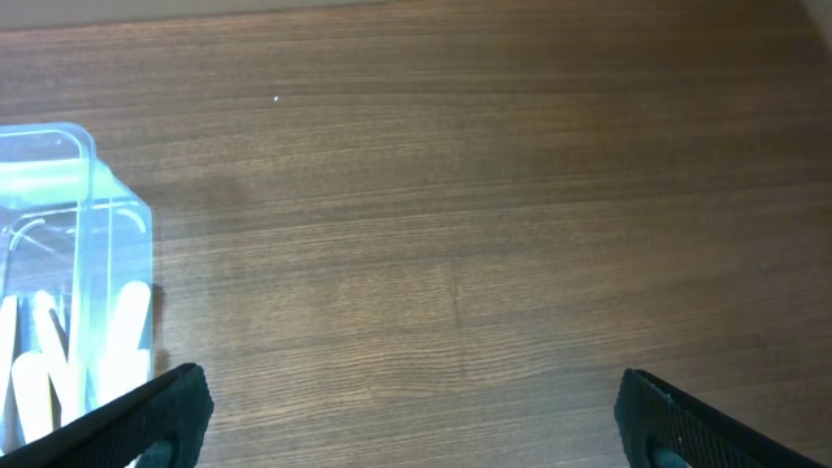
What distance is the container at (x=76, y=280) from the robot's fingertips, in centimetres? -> Approximately 23.6 centimetres.
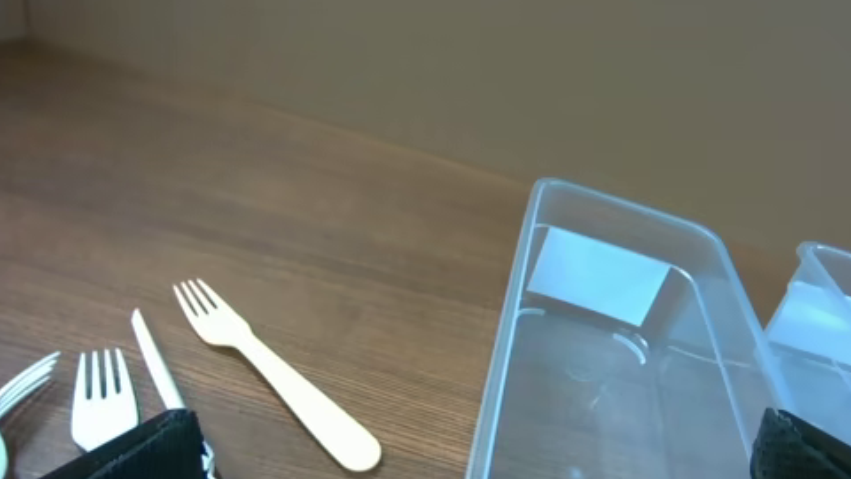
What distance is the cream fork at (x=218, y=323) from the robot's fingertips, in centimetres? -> Approximately 28.2 centimetres.
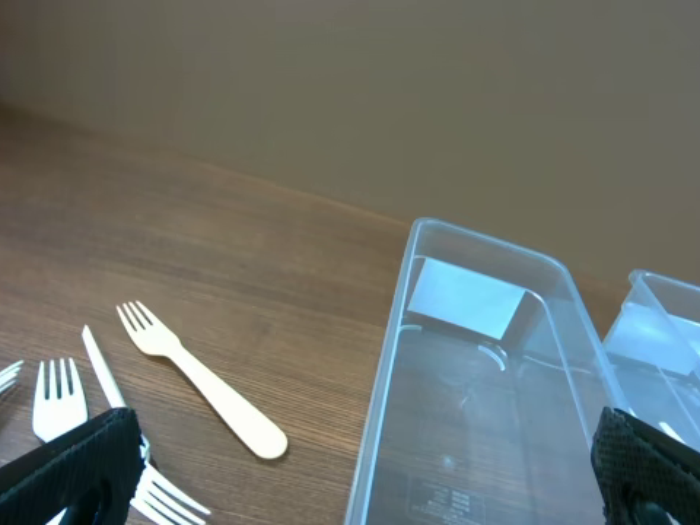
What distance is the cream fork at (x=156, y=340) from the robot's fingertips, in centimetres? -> Approximately 27.8 centimetres.
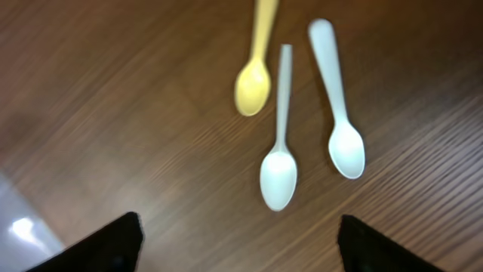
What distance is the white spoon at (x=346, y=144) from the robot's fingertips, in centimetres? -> Approximately 18.6 centimetres.
